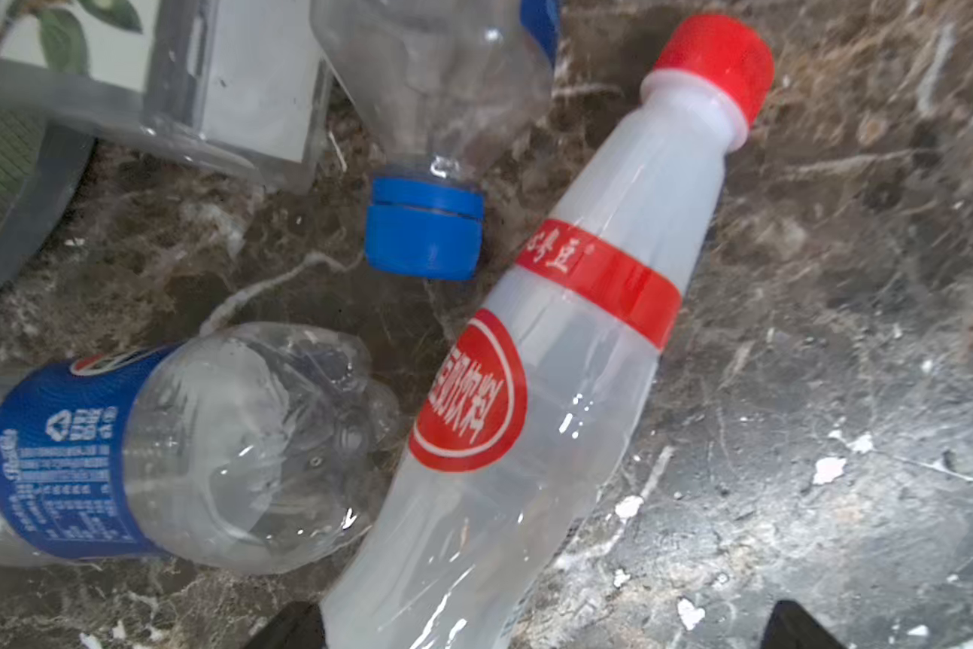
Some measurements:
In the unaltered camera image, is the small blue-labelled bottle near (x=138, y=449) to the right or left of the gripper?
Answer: left
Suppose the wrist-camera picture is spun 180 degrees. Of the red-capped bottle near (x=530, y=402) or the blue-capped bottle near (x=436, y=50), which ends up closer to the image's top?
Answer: the red-capped bottle
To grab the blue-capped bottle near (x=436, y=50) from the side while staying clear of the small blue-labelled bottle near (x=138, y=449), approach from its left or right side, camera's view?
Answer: right
